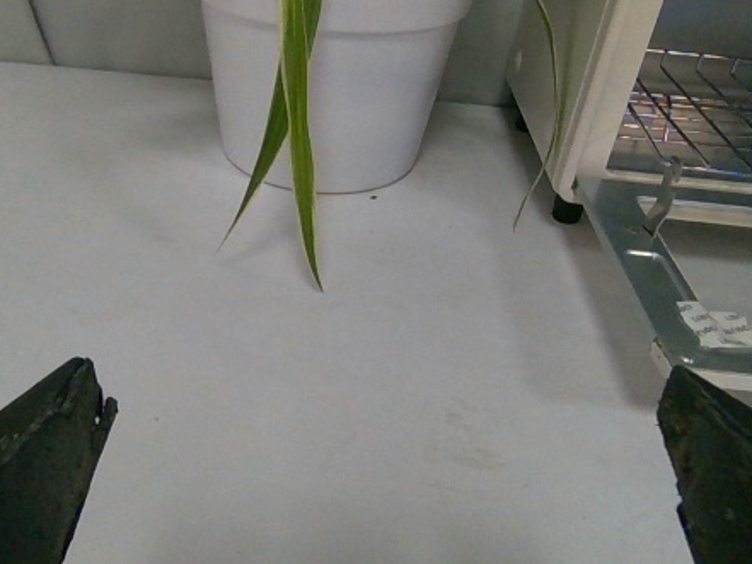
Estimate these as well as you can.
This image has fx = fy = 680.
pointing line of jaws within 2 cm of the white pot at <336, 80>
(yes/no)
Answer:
no
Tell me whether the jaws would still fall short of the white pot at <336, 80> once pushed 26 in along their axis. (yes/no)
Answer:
no
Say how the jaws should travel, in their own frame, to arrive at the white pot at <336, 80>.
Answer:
0.6 cm right / 3.7 cm down / 30.1 cm forward
